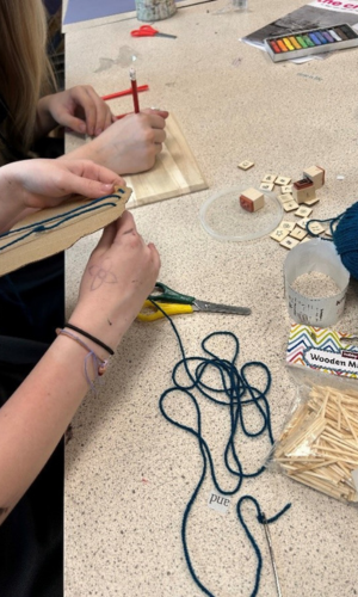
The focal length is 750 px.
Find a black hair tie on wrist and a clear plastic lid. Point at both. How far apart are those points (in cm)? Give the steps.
Black hair tie on wrist: pixel (91, 338), depth ≈ 76.5 cm
Clear plastic lid: pixel (238, 217), depth ≈ 95.7 cm
Offset across the image ≈ 21.9 cm
Depth offset = 95.7 - 76.5 = 19.2 cm
Total distance = √(offset across the image² + depth offset²) = √(21.9² + 19.2²) = 29.1 cm
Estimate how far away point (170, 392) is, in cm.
77.9
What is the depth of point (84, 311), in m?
0.778
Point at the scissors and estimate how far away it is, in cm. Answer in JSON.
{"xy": [181, 305], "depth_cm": 85.0}
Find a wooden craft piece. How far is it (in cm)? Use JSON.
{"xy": [167, 171], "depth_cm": 104.8}
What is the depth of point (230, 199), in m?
0.987
